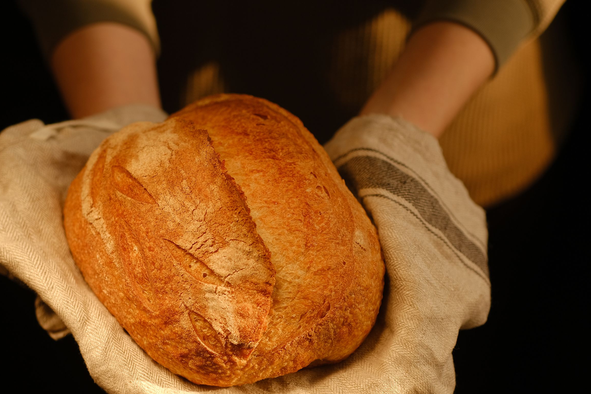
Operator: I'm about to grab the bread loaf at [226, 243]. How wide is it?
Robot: 0.220 m
